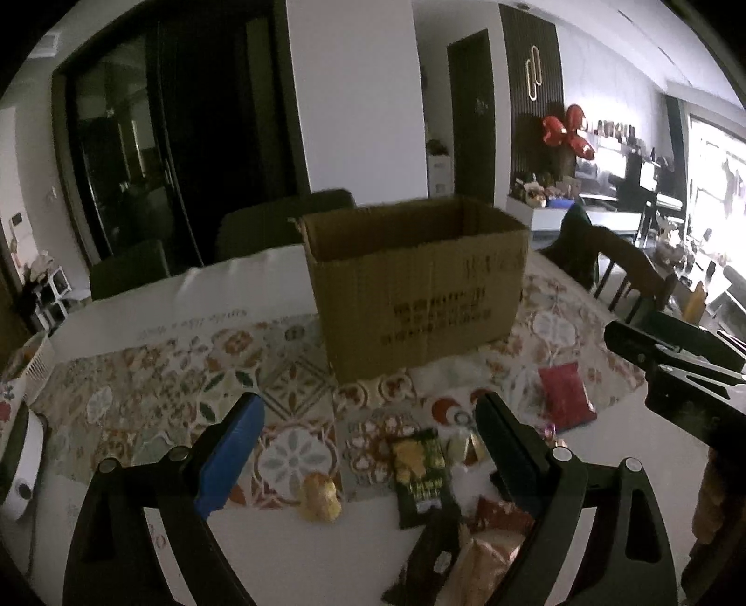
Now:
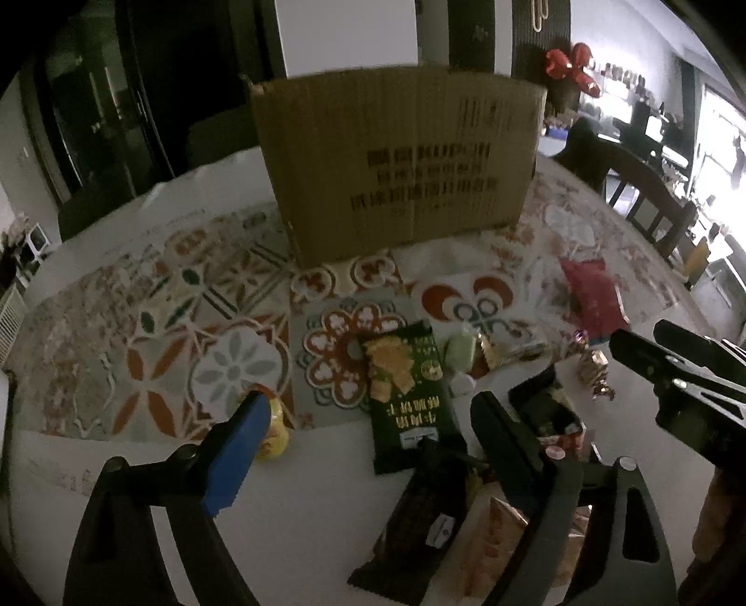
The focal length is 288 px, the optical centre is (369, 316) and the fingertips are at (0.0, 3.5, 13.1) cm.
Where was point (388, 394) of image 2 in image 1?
[408, 478]
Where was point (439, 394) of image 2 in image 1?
[442, 477]
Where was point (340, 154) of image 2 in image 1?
[374, 310]
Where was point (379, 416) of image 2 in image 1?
[402, 493]
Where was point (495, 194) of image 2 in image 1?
[490, 320]
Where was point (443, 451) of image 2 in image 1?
[444, 513]
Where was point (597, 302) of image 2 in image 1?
[565, 401]
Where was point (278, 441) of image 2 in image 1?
[333, 509]
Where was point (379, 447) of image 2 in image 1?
[402, 512]
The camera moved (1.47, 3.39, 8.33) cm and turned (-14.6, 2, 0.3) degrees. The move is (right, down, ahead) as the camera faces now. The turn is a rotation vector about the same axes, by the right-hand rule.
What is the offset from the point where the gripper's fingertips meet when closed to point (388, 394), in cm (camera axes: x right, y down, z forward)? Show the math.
In image 1: (408, 478)
Lens distortion: too large to triangulate
Estimated depth: about 15.4 cm
Right of the camera = (x - centre x) * depth / focal length = (388 - 369) * 15.4 / 288 = 1.0 cm
Down from the camera = (y - centre y) * depth / focal length = (394 - 316) * 15.4 / 288 = 4.2 cm
From the fingertips = (right, down, depth) - fingertips = (1.0, 4.2, 15.4) - (0.0, 3.5, 13.1) = (1.0, 0.7, 2.3) cm
Between the fingers? no
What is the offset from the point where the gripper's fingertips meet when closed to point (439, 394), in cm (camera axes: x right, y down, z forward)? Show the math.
In image 1: (442, 477)
Lens distortion: too large to triangulate
Estimated depth: about 15.3 cm
Right of the camera: about 3.9 cm
Down from the camera: about 4.3 cm
From the fingertips = (right, down, depth) - fingertips = (3.9, 4.3, 15.3) - (0.0, 3.5, 13.1) = (3.9, 0.8, 2.2) cm
Between the fingers? no
